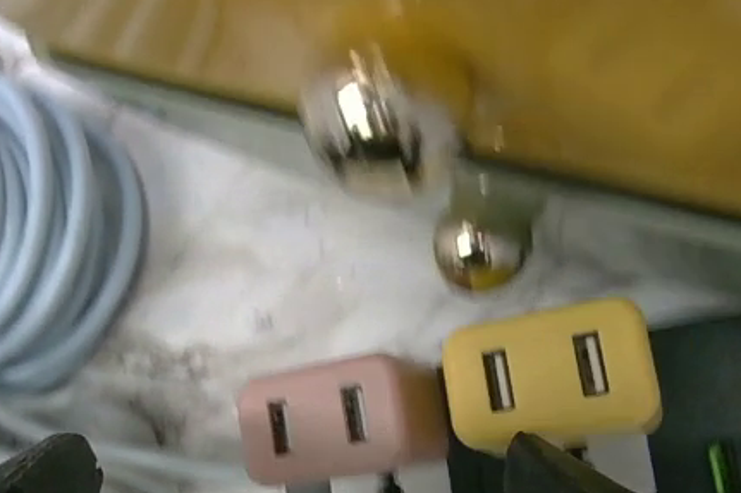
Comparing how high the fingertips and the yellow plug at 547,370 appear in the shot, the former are lower.
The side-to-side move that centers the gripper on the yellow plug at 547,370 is 2 inches to the right.
